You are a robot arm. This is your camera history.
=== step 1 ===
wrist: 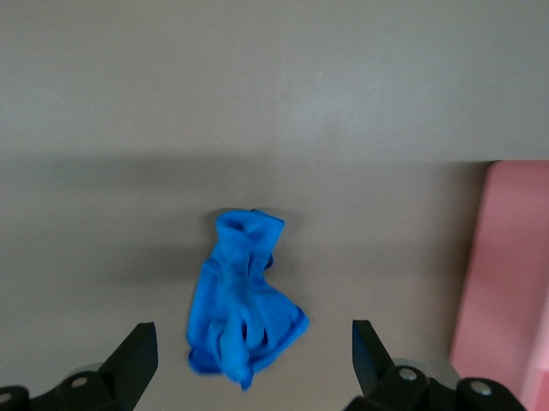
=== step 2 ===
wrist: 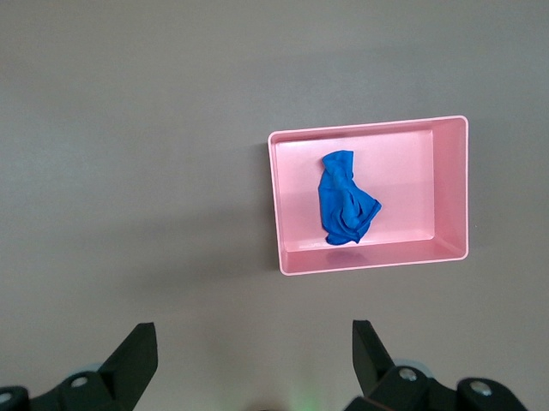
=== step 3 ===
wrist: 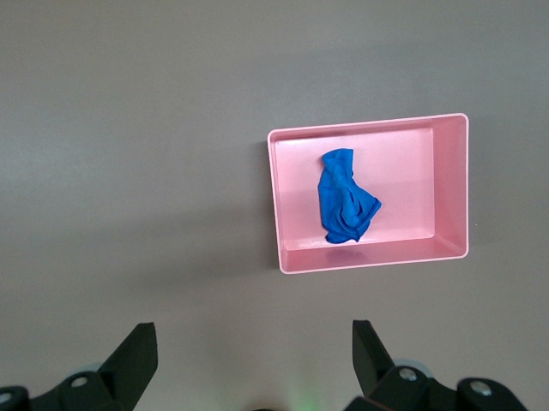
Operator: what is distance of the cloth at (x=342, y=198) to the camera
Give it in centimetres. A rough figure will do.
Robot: roughly 58 centimeters
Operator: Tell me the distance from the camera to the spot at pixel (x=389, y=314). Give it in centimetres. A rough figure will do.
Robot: roughly 67 centimeters
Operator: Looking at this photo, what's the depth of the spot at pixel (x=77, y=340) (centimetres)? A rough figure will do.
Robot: roughly 68 centimeters
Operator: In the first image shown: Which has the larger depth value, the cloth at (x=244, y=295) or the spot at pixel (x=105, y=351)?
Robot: the spot at pixel (x=105, y=351)
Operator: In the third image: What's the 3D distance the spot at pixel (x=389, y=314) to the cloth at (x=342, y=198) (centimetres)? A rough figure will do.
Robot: roughly 27 centimeters
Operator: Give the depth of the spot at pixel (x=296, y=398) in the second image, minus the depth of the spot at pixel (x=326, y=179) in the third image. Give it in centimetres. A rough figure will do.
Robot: 9 centimeters
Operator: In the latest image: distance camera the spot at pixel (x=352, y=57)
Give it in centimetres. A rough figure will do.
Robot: roughly 59 centimeters
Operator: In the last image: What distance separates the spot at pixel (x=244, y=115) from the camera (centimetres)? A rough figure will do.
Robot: roughly 61 centimeters
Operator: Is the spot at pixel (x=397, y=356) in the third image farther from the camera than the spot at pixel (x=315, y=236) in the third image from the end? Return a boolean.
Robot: true
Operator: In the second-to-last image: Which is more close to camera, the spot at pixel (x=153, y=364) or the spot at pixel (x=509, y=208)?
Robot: the spot at pixel (x=153, y=364)
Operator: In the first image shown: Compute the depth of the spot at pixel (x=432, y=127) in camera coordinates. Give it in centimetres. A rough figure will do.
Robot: roughly 28 centimeters
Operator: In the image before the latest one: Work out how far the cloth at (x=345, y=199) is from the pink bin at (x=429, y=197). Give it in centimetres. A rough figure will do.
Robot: roughly 18 centimeters
